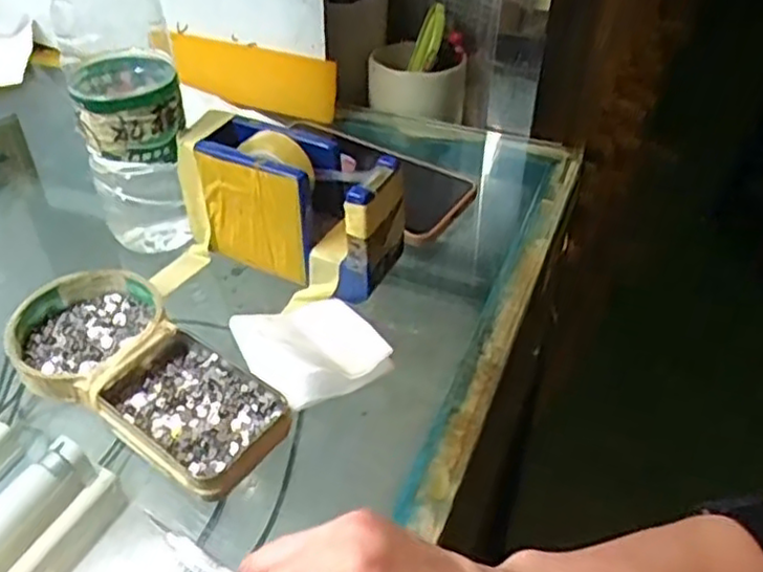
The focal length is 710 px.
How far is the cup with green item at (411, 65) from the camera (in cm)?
60.9
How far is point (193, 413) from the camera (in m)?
0.351
